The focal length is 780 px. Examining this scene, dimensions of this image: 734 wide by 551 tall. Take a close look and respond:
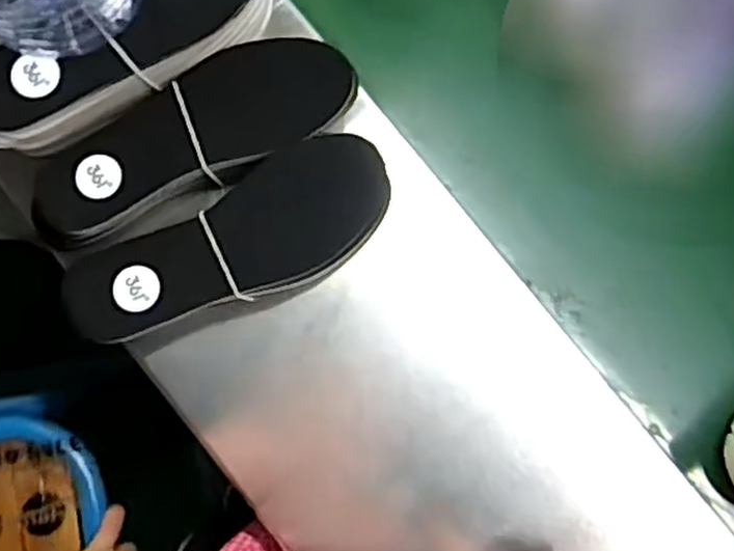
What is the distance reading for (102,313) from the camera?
47.4 cm

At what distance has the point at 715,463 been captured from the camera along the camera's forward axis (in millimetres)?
590

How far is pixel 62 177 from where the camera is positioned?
1.570 ft

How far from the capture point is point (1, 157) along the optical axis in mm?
510

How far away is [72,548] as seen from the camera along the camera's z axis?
0.662 metres

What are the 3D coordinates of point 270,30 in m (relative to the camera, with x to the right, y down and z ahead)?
(-0.070, -0.179, 0.551)

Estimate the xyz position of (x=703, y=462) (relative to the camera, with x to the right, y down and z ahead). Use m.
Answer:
(0.246, 0.134, 0.596)

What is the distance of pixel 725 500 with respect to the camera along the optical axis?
1.910 feet

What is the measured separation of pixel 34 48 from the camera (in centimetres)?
44.3

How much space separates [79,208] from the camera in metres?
0.478

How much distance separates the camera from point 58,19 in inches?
17.47
